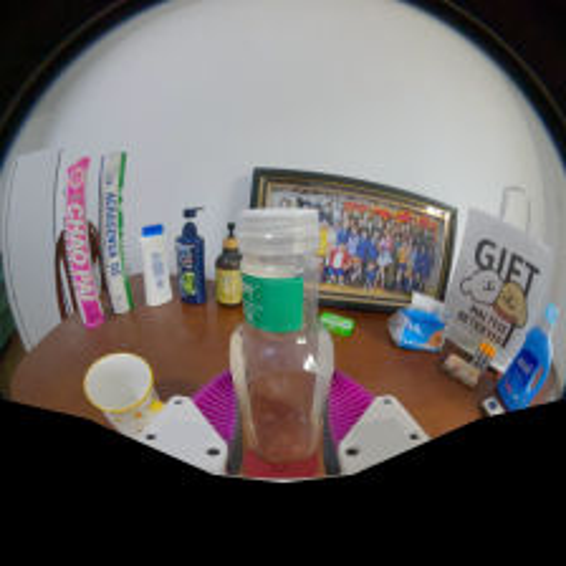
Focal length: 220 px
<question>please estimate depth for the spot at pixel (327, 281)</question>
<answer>56.8 cm</answer>
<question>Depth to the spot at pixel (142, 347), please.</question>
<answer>34.8 cm</answer>
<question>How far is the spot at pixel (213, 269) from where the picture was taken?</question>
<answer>66.8 cm</answer>
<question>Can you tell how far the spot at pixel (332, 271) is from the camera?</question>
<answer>56.3 cm</answer>
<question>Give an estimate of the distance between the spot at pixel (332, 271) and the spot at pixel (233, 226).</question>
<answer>27.1 cm</answer>
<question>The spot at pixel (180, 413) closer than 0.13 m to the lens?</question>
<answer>Yes</answer>
